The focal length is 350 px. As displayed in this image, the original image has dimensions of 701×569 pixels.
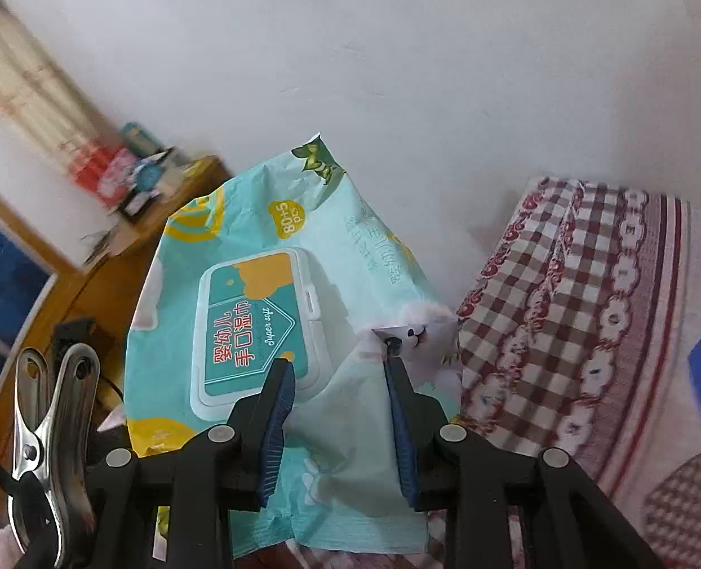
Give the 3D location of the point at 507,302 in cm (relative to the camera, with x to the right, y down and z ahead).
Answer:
(12.9, 1.5, 26.4)

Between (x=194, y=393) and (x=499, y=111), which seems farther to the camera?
(x=499, y=111)

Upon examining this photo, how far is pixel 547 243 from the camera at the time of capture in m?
0.268

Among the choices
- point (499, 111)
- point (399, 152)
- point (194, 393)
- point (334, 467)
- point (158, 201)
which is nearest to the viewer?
point (334, 467)

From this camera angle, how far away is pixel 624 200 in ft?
0.747

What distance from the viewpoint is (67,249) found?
5.129 feet

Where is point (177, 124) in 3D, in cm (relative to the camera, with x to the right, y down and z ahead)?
(-46.9, -43.7, 79.3)

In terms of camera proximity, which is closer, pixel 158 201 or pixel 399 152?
pixel 399 152

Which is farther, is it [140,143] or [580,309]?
[140,143]

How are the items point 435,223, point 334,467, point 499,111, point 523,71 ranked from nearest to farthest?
point 334,467 → point 523,71 → point 499,111 → point 435,223

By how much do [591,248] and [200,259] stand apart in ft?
0.949

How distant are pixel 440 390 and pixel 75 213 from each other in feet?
7.095

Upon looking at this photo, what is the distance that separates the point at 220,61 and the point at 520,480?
57.8 centimetres

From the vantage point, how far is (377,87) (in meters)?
0.316

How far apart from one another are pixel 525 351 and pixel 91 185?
2016mm

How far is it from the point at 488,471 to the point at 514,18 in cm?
26.0

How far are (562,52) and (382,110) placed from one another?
0.214m

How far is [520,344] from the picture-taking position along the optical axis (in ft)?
0.780

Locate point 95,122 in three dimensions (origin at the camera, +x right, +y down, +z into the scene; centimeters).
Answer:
(-127.5, -81.0, 125.5)

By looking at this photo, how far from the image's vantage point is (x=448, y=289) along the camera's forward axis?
2.117 feet

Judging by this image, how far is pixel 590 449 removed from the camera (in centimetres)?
16.6

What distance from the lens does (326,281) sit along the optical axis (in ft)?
0.513

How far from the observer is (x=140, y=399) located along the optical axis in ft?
0.415
